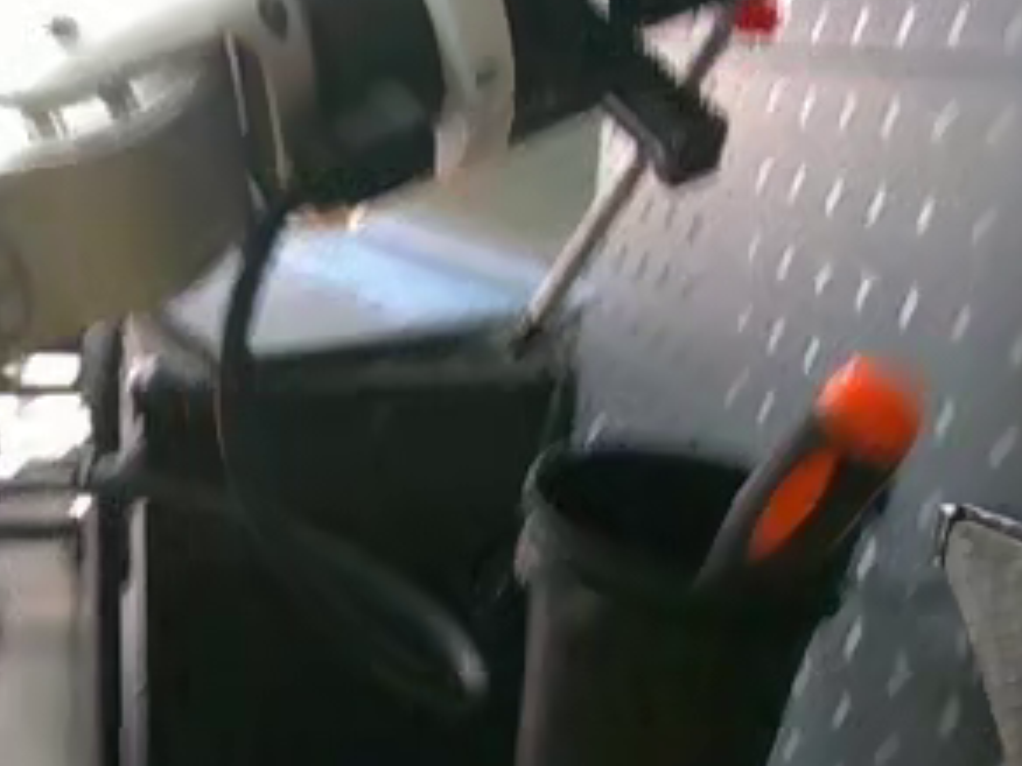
Measured across, the screwdriver seen at (827,473) comes to 2.4 centimetres.
In the real world, the longest dimension of the screwdriver seen at (827,473) is about 5.6 centimetres.
